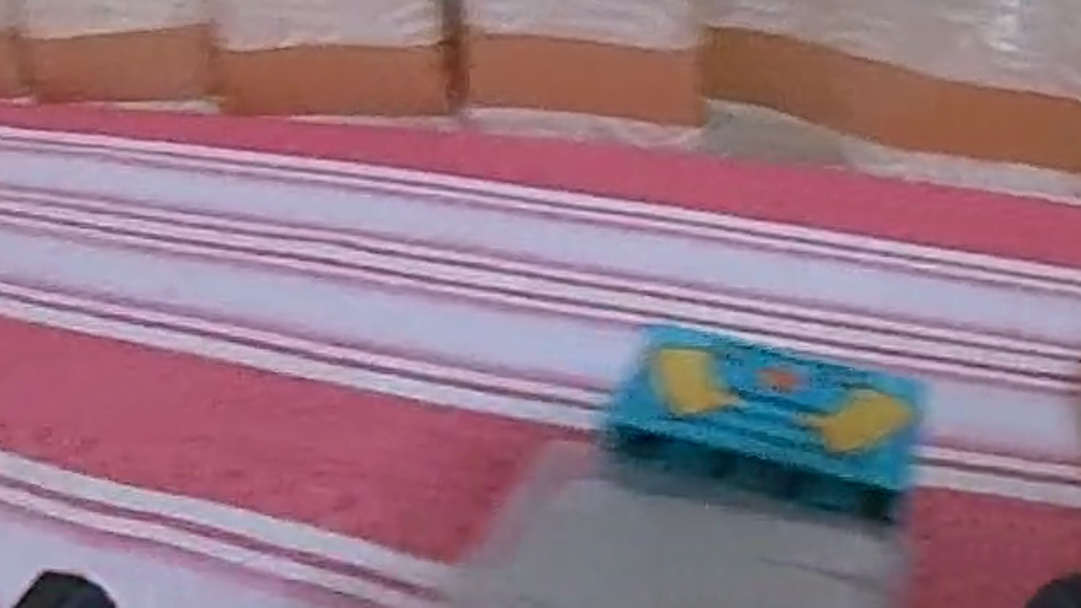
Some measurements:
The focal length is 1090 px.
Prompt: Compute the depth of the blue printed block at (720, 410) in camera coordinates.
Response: 21.9 cm, roughly.

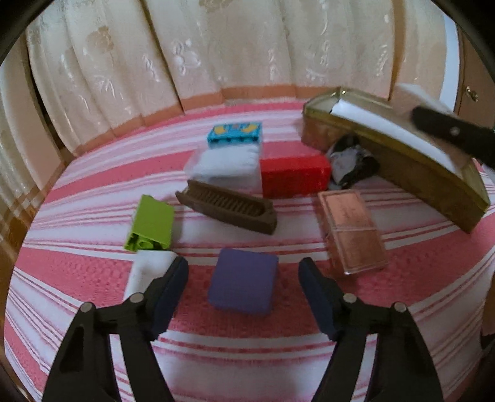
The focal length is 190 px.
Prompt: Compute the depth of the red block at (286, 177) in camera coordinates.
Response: 15.7 cm, roughly.

